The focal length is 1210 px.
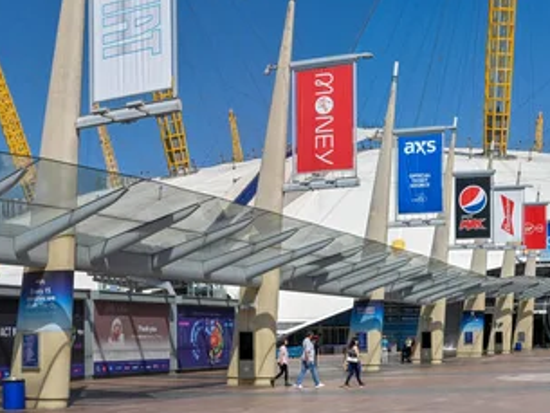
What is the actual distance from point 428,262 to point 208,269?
51.3ft

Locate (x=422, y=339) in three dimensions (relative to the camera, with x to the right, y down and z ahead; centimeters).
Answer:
(685, 618, 5601)

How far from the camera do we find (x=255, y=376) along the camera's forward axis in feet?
113

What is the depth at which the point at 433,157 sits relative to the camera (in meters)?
45.5

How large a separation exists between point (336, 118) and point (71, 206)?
1221 cm

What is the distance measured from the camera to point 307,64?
34934 millimetres

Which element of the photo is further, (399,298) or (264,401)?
(399,298)

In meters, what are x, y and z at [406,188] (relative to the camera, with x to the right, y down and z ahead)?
(4.95, -0.68, 45.50)

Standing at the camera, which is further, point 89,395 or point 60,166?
point 89,395

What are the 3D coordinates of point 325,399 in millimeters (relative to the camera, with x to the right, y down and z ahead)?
(1170, 4465, 28066)

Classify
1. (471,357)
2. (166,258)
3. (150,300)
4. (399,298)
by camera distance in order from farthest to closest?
(471,357), (399,298), (150,300), (166,258)

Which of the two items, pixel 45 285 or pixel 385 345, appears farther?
pixel 385 345

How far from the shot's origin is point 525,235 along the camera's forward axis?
65433mm

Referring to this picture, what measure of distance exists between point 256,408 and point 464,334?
4245 cm

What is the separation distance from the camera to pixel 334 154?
113ft

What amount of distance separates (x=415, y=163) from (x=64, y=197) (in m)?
23.7

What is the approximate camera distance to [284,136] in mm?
35440

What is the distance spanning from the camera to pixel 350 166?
1357 inches

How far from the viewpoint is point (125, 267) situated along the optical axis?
92.0ft

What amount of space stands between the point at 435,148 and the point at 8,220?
2474 cm

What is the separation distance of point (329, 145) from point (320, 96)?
1.43m

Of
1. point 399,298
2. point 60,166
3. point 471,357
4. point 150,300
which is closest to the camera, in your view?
point 60,166

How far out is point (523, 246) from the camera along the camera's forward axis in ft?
208
